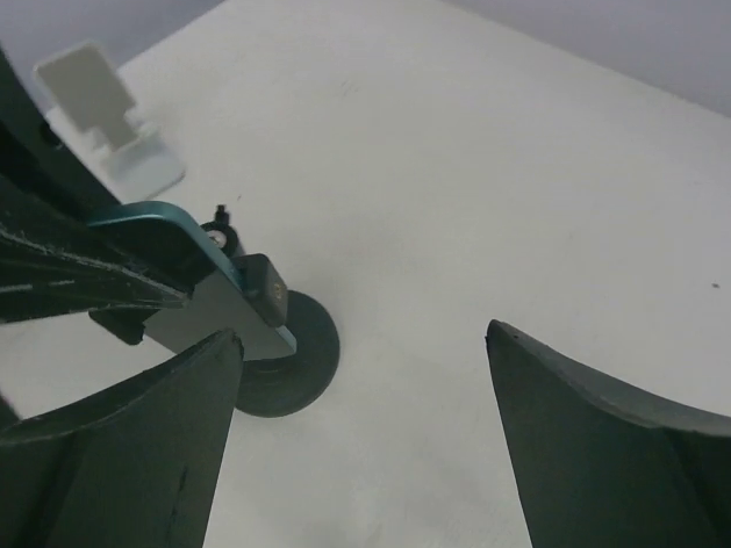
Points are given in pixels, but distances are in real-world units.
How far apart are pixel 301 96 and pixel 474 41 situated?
24.5 cm

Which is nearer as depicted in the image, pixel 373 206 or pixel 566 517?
pixel 566 517

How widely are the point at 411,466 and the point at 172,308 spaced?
0.219 m

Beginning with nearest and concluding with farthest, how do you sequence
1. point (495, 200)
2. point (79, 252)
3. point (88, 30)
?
point (79, 252), point (495, 200), point (88, 30)

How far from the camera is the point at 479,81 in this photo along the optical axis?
557 mm

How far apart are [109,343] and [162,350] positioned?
50 millimetres

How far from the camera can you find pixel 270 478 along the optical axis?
0.341 m

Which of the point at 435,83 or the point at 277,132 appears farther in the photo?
the point at 435,83

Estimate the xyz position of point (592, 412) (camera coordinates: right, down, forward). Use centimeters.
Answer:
(4.1, 2.5, 8.0)

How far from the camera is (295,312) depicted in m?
0.395

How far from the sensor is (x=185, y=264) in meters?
0.187

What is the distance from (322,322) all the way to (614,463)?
32.8 centimetres

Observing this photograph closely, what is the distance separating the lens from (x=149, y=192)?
482 mm

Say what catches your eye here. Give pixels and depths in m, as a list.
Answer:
- phone stand [300,362]: 0.369 m

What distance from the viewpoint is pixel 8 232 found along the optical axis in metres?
0.154

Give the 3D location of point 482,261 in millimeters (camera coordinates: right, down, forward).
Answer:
(111, -11, 428)

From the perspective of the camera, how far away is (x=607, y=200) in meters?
0.459

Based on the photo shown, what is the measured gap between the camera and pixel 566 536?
9.2cm
